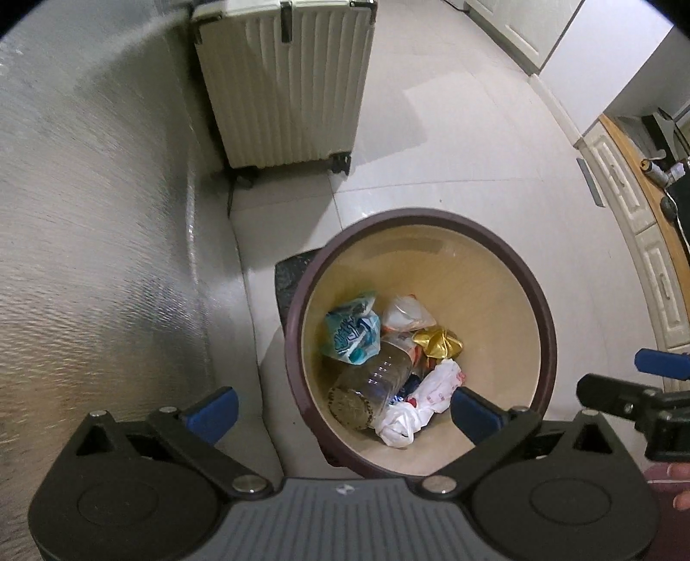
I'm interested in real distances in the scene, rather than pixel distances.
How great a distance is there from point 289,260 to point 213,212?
19.4 cm

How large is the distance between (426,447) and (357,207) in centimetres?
68.6

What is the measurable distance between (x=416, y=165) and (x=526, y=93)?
36.86 inches

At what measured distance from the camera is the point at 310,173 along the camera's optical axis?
0.87 m

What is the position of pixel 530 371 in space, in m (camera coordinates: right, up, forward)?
(0.185, -0.056, 0.278)

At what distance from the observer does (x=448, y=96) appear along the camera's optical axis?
1021 mm

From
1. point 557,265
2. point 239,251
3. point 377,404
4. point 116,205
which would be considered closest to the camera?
point 116,205

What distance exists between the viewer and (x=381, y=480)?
0.203 feet

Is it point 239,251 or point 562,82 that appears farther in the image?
point 562,82

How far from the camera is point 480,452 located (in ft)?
0.23

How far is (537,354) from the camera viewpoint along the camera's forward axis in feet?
0.90

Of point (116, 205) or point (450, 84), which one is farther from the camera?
point (450, 84)

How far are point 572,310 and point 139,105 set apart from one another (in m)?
1.15

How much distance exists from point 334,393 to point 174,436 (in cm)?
28.0

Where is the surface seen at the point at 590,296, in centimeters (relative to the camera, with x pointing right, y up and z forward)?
(84.6, 6.6, 86.6)

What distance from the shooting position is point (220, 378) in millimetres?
415

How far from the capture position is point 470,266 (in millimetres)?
322

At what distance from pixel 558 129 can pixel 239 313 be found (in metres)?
1.55

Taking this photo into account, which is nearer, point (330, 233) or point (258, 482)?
point (258, 482)

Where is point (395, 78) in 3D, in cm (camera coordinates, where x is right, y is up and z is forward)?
(20.6, 94.6, 101.8)

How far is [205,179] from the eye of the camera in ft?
1.75

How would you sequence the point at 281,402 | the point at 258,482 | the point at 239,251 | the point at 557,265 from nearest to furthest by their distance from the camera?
1. the point at 258,482
2. the point at 281,402
3. the point at 239,251
4. the point at 557,265

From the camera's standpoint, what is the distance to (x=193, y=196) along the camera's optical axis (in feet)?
1.43
